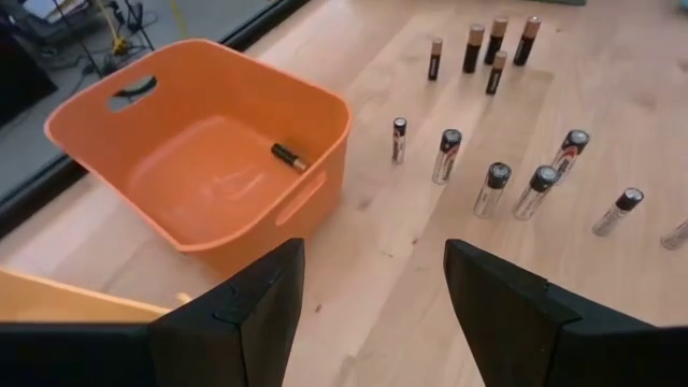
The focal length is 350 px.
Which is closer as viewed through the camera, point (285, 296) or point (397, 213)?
point (285, 296)

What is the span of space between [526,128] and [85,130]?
1.228 ft

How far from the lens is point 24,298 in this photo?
0.229m

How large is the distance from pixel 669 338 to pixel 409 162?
26.6cm

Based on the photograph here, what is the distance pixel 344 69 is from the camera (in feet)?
1.303

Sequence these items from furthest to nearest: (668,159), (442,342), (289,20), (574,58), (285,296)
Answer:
(289,20) → (574,58) → (668,159) → (442,342) → (285,296)

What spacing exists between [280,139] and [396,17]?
26.7 centimetres

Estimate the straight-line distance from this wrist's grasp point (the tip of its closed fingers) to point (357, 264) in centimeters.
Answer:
14.2

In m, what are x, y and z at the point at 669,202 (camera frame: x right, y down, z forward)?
(0.243, 0.004, 0.260)

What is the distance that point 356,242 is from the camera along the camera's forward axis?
0.260 meters

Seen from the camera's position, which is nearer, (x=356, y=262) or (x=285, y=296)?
(x=285, y=296)

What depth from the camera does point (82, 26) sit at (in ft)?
7.161

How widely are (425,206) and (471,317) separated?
18.9 centimetres

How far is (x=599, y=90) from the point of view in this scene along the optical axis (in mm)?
343

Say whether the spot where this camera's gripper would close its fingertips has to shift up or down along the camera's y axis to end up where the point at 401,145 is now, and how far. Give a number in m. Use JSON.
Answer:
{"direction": "up", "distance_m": 0.062}

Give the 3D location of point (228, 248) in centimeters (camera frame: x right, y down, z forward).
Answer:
(-6.2, 2.7, 18.3)

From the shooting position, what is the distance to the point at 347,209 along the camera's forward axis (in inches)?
10.97

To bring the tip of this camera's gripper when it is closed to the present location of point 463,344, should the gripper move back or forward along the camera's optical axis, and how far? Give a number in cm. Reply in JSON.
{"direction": "forward", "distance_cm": 10.1}

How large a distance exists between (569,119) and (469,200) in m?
0.141

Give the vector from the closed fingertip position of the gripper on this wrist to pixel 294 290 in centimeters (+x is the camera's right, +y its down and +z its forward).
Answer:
(-2.4, 0.6, -1.5)

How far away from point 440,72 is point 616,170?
0.192 m

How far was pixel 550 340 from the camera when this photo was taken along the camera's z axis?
0.201 ft

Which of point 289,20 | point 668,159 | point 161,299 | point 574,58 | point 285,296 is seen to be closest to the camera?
point 285,296

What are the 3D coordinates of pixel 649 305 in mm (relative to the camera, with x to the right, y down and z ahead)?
(190, 68, 216)

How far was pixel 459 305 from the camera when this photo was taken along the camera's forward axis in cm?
9.6

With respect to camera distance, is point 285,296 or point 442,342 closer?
point 285,296

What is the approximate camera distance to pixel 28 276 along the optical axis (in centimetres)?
20.7
